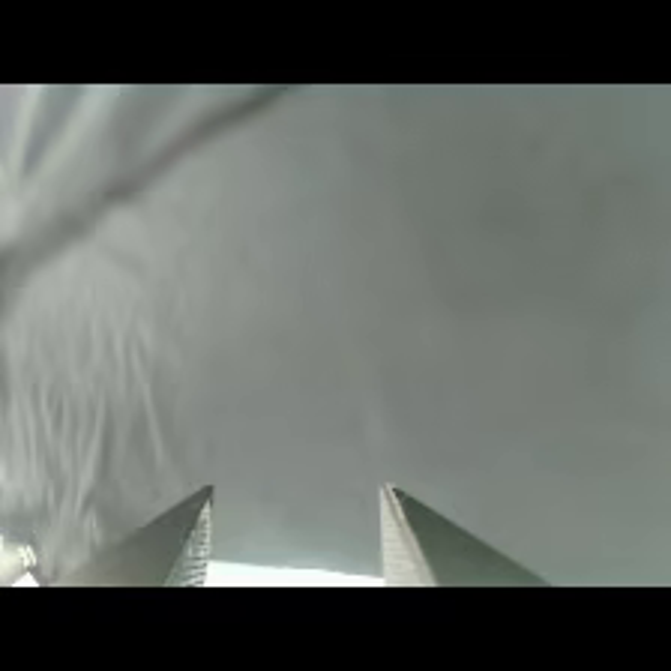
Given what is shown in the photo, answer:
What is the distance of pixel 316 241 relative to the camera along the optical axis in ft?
1.00

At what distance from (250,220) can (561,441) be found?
179 millimetres

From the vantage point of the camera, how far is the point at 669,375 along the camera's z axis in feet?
0.70

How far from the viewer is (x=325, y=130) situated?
0.955ft

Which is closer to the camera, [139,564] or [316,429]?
[139,564]

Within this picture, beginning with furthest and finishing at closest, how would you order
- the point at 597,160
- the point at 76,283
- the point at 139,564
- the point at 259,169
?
1. the point at 76,283
2. the point at 259,169
3. the point at 597,160
4. the point at 139,564

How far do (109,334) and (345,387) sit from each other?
0.20 metres

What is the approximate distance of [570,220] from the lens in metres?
0.23

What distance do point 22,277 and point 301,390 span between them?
0.978ft

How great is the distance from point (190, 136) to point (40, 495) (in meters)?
0.36

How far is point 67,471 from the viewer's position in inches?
21.22

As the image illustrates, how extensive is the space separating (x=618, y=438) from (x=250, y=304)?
0.18m

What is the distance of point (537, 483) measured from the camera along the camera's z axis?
252 millimetres

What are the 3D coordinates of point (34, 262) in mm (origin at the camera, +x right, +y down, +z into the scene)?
(-189, -82, 506)

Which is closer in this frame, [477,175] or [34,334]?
[477,175]

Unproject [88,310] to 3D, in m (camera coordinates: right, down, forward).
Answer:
(-0.137, -0.042, 0.463)

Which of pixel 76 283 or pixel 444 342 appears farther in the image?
pixel 76 283

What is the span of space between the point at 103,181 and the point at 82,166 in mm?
29

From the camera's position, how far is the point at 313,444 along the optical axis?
1.089 feet

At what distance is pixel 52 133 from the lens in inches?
17.80

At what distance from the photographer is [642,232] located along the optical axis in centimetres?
21.0

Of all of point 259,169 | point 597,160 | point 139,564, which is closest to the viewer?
point 139,564

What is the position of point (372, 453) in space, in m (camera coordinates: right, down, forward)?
(0.036, 0.036, 0.306)
